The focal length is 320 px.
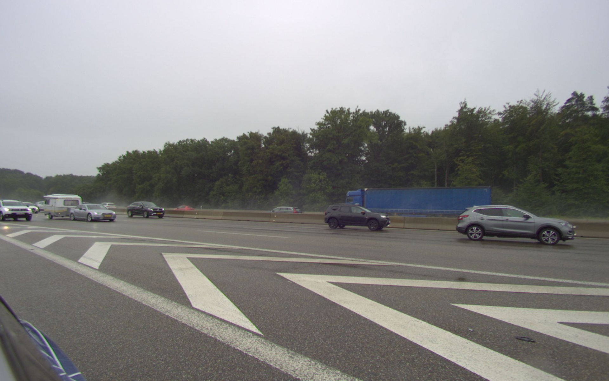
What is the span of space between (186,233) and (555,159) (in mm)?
82454

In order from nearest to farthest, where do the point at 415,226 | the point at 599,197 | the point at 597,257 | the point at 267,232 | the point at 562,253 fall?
the point at 597,257 → the point at 562,253 → the point at 267,232 → the point at 415,226 → the point at 599,197

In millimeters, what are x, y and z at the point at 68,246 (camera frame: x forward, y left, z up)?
(10084, 7357, -1768)

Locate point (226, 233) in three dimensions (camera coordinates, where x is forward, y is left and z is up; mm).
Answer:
(16065, 3714, -2153)

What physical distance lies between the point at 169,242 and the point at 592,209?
2552 inches

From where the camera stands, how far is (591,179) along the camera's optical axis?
171ft

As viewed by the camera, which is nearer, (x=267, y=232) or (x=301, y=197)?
(x=267, y=232)

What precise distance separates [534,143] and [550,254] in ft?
251

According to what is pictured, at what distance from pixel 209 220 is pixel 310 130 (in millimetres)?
46608

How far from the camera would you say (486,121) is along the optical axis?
79607 millimetres

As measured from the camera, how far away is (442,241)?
13.2m

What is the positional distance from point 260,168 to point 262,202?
8.27 m

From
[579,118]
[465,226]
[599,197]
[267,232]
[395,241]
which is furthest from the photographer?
[579,118]

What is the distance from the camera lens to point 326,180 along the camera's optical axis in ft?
238

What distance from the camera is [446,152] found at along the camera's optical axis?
7684 centimetres

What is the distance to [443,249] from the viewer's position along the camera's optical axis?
10.5 meters

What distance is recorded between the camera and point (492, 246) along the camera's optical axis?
11.4 meters

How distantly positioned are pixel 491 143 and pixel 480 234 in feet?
245

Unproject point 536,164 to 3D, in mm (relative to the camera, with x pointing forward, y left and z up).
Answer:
(70211, -52579, 5390)

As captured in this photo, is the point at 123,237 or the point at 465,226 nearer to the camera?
the point at 123,237

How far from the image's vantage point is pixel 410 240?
43.6ft

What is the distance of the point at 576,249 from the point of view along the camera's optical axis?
11361 millimetres

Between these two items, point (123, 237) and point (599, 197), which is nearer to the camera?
point (123, 237)
